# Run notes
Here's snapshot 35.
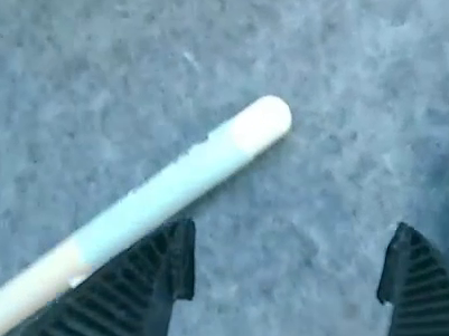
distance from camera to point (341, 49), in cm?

The camera is 13.0 cm from point (341, 49).

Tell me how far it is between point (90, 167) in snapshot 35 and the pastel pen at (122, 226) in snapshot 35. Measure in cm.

Close to 2.1 cm.

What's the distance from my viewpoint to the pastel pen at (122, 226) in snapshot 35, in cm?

About 14.6 cm.

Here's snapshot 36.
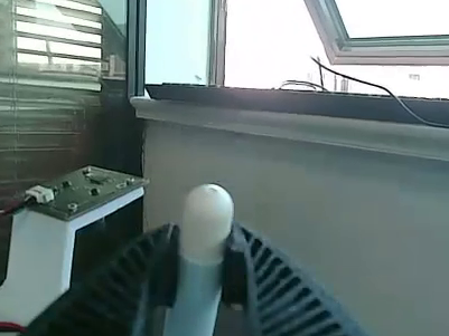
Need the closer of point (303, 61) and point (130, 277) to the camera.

Point (130, 277), by the look of it.

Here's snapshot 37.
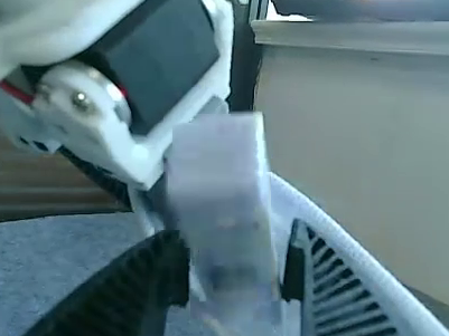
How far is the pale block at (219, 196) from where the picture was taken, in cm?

I'd say 10.9 cm.

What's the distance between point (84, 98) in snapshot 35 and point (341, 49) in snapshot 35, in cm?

Somewhere around 7.5 cm.

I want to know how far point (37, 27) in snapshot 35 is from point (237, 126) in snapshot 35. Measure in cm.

Straight line: 6.7 cm.

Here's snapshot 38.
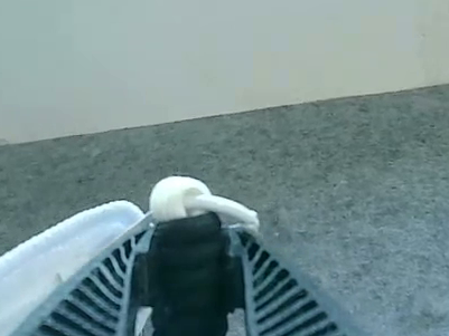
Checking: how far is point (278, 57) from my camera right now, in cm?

It's roughly 47.1 cm from the lens.

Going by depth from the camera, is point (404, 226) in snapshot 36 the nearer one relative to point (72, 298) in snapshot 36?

No.

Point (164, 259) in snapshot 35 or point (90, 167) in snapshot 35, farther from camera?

Farther: point (90, 167) in snapshot 35

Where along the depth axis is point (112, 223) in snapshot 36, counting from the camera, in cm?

Close to 81.1 cm.

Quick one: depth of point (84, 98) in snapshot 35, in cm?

Roughly 14.8 cm from the viewpoint.

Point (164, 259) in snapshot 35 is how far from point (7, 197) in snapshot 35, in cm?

I'd say 7.5 cm.

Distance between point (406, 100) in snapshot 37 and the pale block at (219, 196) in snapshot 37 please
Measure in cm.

Just about 48.3 cm.

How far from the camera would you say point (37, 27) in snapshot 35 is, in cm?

Depth: 14.7 cm.

